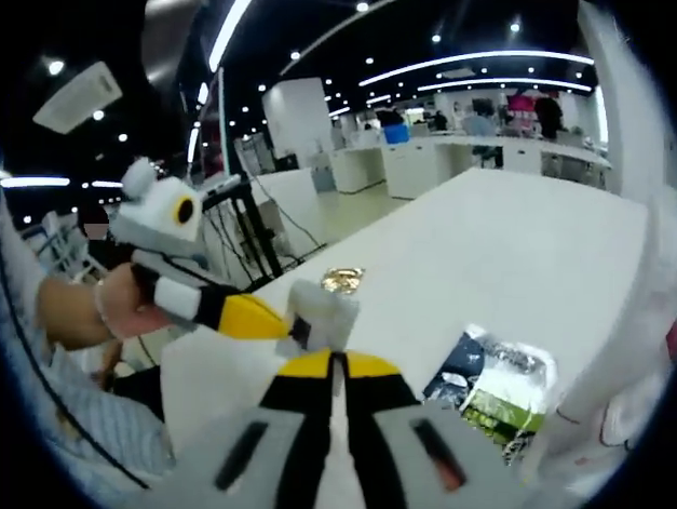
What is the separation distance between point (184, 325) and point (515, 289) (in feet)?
1.164

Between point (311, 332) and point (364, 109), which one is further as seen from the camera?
point (364, 109)

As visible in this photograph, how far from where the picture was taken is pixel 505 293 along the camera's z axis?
9.00 inches

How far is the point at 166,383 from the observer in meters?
0.210

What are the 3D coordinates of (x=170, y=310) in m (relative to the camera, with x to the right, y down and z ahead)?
(-0.110, 0.037, 0.115)

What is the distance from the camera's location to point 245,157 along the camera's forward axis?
4.276m

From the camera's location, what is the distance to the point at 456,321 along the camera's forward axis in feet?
0.729

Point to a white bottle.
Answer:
[628, 362]

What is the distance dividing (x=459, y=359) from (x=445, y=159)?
107.55 inches

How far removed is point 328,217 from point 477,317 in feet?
8.929

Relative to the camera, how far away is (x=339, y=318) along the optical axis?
0.119 metres

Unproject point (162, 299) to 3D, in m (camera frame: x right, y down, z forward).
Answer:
(-0.114, 0.030, 0.112)

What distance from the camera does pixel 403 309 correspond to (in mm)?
264

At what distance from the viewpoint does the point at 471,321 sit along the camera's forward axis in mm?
214

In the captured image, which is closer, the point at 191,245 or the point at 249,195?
the point at 191,245

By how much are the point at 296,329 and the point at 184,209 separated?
136 mm

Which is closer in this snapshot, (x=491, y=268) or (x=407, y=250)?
(x=491, y=268)

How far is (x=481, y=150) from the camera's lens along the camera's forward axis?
2636 mm
